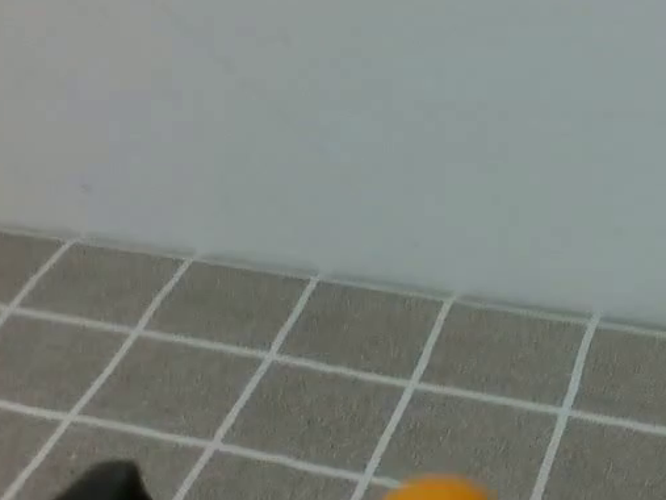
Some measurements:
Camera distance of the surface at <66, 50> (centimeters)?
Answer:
41.2 centimeters
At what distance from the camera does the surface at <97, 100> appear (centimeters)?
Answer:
41.8 centimeters
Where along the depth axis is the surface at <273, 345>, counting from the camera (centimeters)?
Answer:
40.5 centimeters
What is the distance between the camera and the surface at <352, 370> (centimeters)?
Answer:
39.2 centimeters
